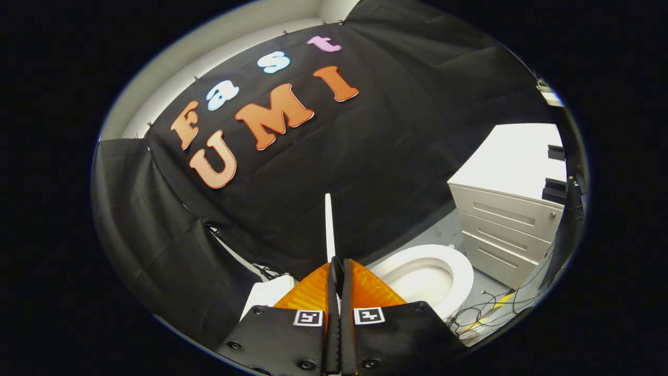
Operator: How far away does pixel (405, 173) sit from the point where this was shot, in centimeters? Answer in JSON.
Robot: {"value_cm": 115.1}
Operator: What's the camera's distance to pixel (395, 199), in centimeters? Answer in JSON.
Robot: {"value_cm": 119.8}
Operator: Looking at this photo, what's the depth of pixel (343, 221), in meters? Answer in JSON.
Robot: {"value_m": 1.162}
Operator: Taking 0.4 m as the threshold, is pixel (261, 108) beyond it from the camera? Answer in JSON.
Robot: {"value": true}
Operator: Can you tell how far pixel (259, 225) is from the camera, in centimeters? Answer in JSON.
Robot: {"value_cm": 106.0}
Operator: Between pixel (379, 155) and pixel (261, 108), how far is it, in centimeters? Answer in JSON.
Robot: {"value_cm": 81.7}
